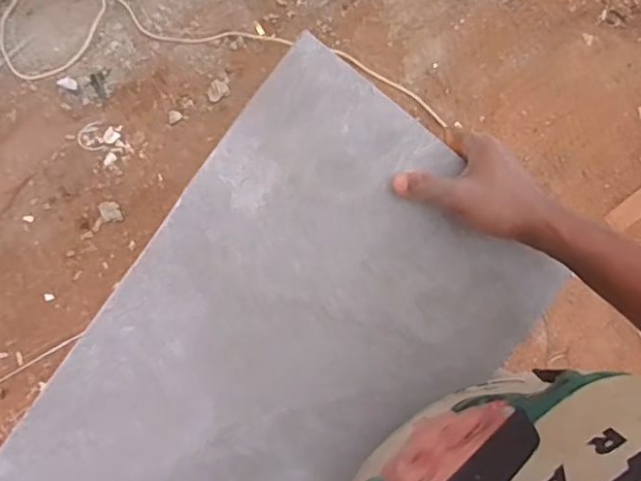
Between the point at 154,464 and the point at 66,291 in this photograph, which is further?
the point at 66,291

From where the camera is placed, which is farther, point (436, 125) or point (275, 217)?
point (436, 125)

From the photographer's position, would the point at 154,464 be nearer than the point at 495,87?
Yes

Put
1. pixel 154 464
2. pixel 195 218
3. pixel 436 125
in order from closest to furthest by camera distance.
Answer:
pixel 195 218 < pixel 154 464 < pixel 436 125

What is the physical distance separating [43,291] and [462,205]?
1.430 m

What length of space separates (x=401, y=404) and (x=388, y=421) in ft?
0.068

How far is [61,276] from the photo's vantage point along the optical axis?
162.3cm

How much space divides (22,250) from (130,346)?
131.0 centimetres

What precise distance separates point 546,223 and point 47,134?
163.7cm

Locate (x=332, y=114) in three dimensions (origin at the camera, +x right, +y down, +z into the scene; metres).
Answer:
(0.011, -0.099, 0.456)

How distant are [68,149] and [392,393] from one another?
1446 mm

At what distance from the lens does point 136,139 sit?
66.95 inches

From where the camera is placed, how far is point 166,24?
1.831 meters

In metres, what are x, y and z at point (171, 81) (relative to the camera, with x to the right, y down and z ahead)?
(-0.422, -0.464, 1.750)

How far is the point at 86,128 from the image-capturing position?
1.727 metres

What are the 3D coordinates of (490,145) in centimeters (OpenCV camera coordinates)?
(14.0, -7.7, 45.5)

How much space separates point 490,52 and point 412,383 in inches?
50.77

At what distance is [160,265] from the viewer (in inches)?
18.71

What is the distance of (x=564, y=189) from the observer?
4.909 ft

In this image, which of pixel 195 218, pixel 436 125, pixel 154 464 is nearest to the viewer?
pixel 195 218

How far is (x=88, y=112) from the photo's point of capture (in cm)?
175.0

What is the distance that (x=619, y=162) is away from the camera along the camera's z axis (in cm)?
153.4

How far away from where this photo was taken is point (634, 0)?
171.5 cm
